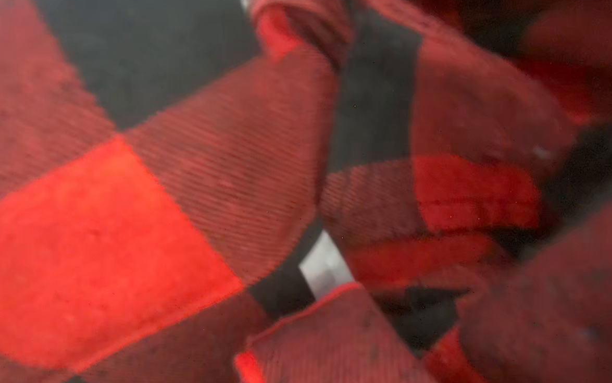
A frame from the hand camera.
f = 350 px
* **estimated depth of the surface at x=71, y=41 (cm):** 5.4
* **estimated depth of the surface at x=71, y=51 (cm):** 5.4
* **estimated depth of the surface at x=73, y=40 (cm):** 5.4
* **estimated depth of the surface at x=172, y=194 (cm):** 6.1
